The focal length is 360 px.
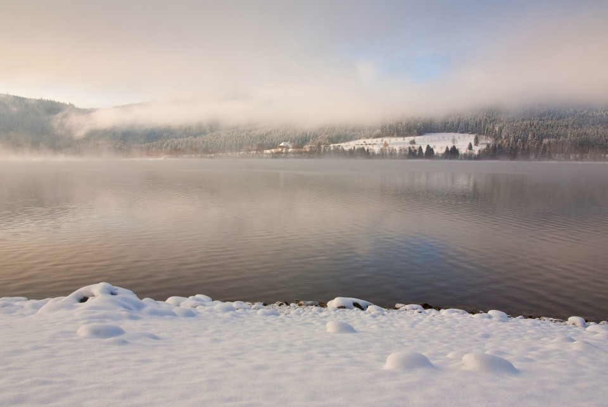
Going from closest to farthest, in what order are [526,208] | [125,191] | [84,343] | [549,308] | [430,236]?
1. [84,343]
2. [549,308]
3. [430,236]
4. [526,208]
5. [125,191]

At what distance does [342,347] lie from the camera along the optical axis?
8.55 m

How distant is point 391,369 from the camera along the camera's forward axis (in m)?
6.62

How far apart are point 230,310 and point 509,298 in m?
11.9

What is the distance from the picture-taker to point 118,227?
28.3m

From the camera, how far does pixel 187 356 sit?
715cm

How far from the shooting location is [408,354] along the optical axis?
270 inches

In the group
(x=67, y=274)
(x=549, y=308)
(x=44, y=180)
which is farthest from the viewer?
(x=44, y=180)

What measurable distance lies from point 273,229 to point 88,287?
17.4m

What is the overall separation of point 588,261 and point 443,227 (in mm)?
10471

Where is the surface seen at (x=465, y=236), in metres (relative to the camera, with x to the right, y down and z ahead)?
(11.98, 2.47, 26.59)

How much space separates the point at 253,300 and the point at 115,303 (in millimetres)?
5794

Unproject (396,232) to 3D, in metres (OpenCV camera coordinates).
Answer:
(7.18, 2.25, 27.88)

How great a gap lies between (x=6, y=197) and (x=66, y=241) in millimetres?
31572

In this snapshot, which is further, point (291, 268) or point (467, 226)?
point (467, 226)

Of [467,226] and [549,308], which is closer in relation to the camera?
[549,308]

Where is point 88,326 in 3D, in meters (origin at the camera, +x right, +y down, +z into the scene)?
(-4.69, 2.67, 7.81)

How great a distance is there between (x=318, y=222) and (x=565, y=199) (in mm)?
37261

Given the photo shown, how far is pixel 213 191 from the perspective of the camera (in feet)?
188

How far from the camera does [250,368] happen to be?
6.62 meters

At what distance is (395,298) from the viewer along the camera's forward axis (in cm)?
1548

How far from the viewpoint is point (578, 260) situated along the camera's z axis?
68.6 feet

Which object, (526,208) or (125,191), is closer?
(526,208)
